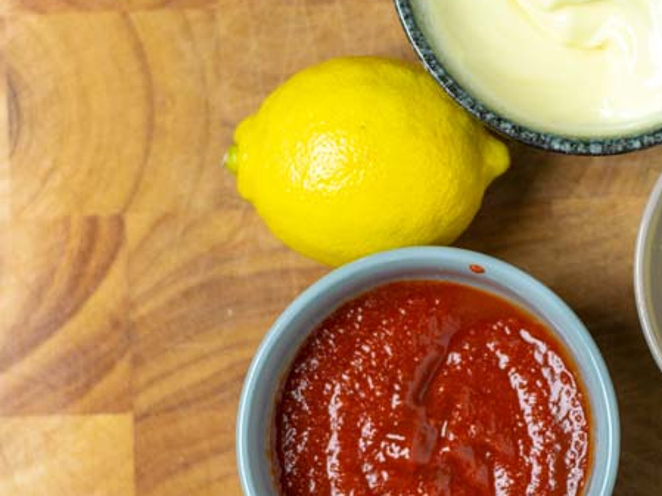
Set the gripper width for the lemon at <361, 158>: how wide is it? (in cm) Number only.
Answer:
5.9
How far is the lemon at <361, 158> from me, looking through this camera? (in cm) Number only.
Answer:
62.4
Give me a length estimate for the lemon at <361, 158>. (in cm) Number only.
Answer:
8.3
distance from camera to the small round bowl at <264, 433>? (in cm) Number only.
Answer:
64.1
